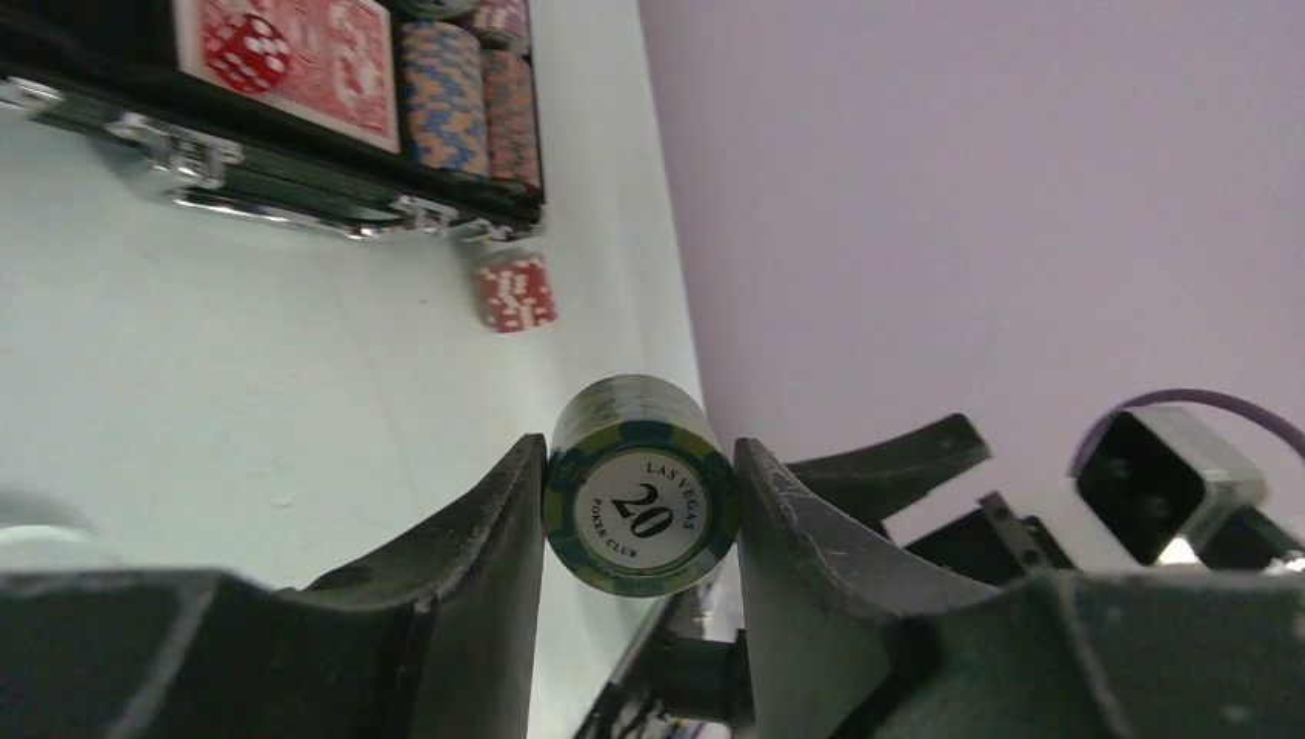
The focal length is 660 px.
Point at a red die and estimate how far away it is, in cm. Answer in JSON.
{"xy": [519, 308], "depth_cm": 36.4}
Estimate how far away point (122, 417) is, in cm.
20.8
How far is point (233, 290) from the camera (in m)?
0.245
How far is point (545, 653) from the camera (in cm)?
41.7
